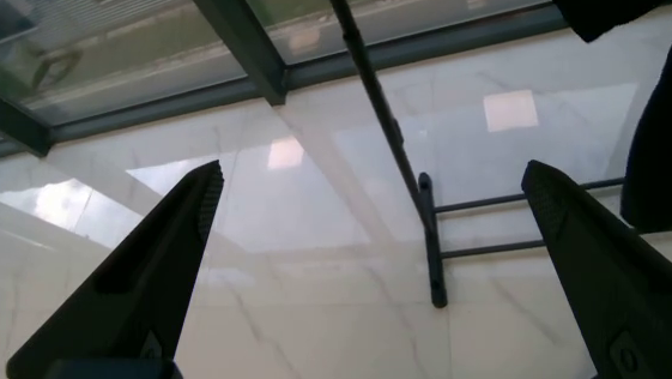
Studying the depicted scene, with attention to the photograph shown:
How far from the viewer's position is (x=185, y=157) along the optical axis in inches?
66.17

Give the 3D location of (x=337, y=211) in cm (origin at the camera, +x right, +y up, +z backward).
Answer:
(0.6, -7.3, -133.5)

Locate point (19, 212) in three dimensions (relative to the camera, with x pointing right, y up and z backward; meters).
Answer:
(-1.531, -0.113, -1.905)

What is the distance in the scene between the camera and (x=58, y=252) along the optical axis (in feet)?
5.569

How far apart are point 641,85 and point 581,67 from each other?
0.175 meters

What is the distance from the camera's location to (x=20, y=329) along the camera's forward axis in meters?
1.579

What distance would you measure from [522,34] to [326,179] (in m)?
0.860

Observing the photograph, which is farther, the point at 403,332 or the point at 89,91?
the point at 89,91

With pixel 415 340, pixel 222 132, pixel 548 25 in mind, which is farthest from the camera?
pixel 222 132

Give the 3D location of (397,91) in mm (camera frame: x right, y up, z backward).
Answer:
(229, 366, -1459)

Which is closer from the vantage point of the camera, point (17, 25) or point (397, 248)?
point (397, 248)

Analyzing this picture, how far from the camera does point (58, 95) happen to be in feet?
6.004

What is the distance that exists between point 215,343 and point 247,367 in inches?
5.68

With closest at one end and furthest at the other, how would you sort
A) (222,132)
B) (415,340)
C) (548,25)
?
(415,340)
(548,25)
(222,132)

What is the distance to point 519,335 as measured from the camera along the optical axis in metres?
1.006

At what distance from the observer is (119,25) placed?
1492mm

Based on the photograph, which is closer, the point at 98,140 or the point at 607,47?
the point at 607,47

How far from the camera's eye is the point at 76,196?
1814 millimetres

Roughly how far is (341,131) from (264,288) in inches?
24.58

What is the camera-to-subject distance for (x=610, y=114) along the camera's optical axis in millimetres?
1162

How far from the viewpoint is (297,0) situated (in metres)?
1.403

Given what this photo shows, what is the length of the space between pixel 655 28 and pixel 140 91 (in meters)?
1.998

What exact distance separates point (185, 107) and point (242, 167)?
18.08 inches
